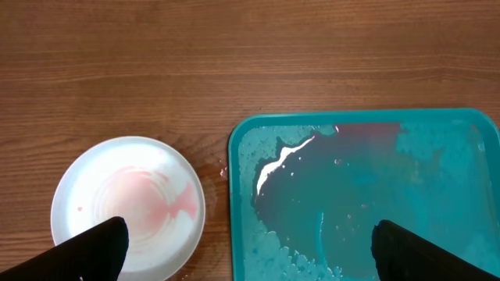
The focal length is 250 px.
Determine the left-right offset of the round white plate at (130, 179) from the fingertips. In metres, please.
Left by 0.159 metres
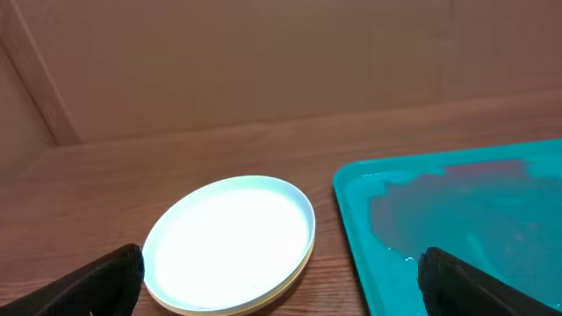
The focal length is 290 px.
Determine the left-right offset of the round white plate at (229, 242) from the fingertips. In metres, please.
Left by 0.058 metres
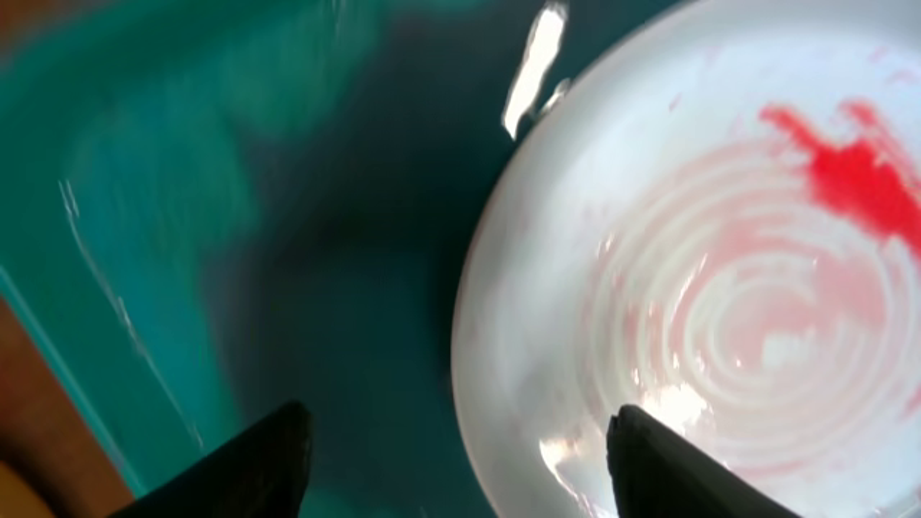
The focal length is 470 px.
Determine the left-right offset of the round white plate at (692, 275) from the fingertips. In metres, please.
Right by 0.067 metres
